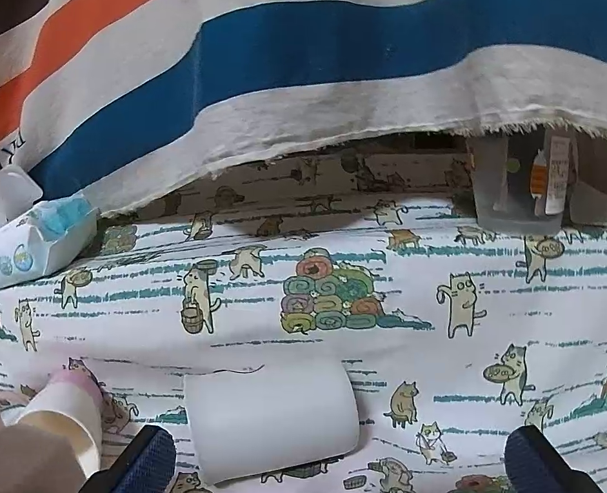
**Question:** The surface at (279,18) further away than the surface at (521,444)? Return a boolean.
**Answer:** True

**Question:** I'd like the distance from the camera to the surface at (78,202). Reply in plain English.
**Answer:** Measured from the camera, the surface at (78,202) is 0.390 m away.

**Question:** Which is the more distant of the surface at (278,350) and the surface at (268,208)? Reply in plain English.
**Answer:** From the camera's viewpoint, the farther of the surface at (278,350) and the surface at (268,208) is the surface at (268,208).

**Question:** Depth check: which is nearer the camera, the surface at (206,369) or the surface at (55,210)? Reply in plain English.
**Answer:** Of the surface at (206,369) and the surface at (55,210), the camera is closer to the surface at (206,369).

